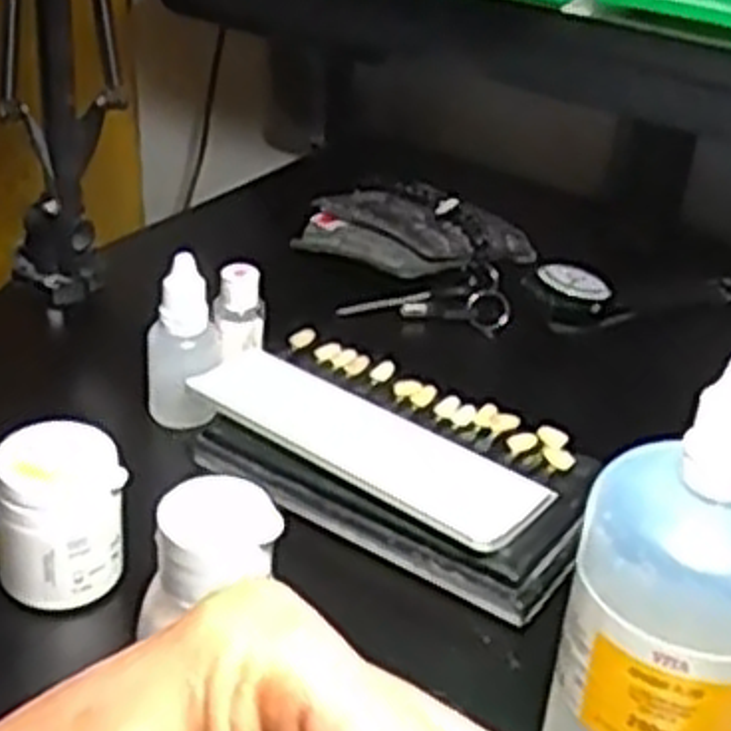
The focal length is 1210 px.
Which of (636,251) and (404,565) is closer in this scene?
(404,565)

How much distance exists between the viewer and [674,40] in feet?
1.594

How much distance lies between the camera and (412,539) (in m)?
0.453

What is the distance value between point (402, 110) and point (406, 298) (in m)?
0.244

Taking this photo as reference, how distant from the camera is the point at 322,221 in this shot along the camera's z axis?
0.639m

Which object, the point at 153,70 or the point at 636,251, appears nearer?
the point at 636,251

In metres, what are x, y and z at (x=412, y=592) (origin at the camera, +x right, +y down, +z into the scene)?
(0.017, 0.083, 0.457)

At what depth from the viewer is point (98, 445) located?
1.391 ft

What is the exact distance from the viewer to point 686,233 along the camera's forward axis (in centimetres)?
74.4

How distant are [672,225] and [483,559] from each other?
373 millimetres

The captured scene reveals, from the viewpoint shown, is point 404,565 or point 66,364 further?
point 66,364

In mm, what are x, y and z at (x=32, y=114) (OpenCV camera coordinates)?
(-162, -122, 570)

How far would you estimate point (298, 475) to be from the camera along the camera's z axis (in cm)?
48.0

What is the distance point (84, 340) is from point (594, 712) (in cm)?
37.1

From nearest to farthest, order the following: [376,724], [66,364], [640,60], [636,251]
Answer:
1. [376,724]
2. [640,60]
3. [66,364]
4. [636,251]

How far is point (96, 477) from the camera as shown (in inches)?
16.35

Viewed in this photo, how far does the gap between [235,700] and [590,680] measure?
166 millimetres

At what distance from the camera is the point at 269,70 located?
2.795 feet

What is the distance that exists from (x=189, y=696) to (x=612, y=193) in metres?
0.634

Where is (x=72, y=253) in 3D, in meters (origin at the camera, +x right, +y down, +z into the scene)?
(-0.154, -0.059, 0.620)

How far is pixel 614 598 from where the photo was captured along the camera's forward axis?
31.5 cm

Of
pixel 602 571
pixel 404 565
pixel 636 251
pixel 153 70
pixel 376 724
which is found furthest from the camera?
pixel 153 70

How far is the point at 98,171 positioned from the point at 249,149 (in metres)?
0.130
